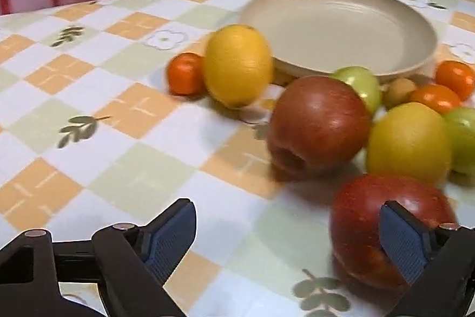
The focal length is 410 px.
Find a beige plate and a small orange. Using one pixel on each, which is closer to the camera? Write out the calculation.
Beige plate: pixel (342, 32), depth: about 41.4 cm
Small orange: pixel (186, 72), depth: about 31.6 cm
Compare the depths: 31.6 < 41.4
Closer to the camera: small orange
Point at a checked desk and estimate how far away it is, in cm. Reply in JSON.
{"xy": [23, 125], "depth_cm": 28.5}
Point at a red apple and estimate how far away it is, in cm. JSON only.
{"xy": [354, 224], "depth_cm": 17.8}
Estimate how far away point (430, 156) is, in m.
0.226
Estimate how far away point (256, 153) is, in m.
0.282
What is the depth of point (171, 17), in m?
0.441
